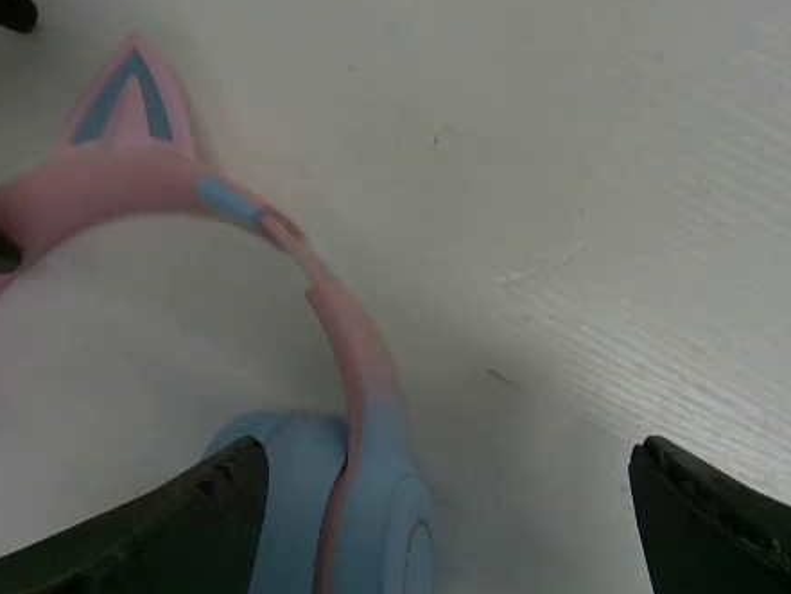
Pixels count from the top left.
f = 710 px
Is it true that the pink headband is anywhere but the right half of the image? yes
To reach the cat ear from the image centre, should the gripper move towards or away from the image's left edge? towards
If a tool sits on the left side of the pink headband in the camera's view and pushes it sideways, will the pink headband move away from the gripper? no
